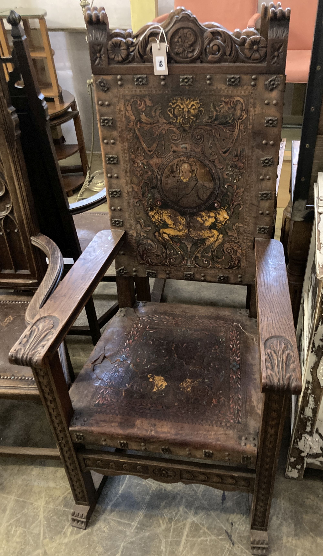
In this picture, how far from the camera is the spot at [211, 210]?
Answer: About 5.7 feet
So how far away from us is the spot at [59, 306] in this picture?
Answer: About 5.1 feet
Tell me the distance from the viewpoint to the carved cresting rail.
Answer: About 5.1 feet
Not the pixel distance, the real one: how far is the embossed leather chair back at pixel [190, 141] from the paper auction tag at pixel [160, 58]?
Answer: About 0.8 feet
